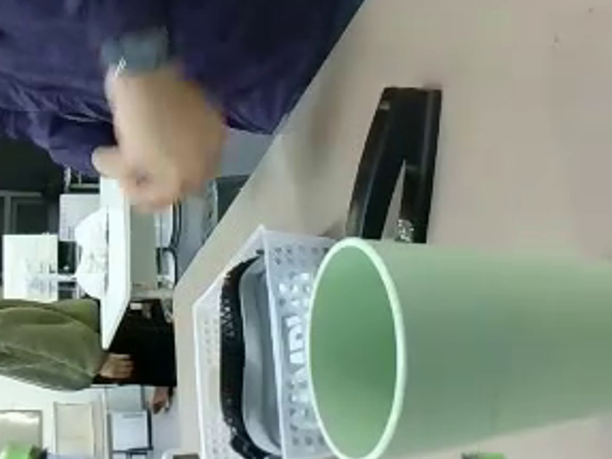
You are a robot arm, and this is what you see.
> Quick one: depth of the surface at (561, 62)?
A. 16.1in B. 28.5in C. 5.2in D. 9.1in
A
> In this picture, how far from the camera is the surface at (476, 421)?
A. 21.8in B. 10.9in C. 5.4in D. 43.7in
B
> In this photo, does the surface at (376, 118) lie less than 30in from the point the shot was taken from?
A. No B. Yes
B
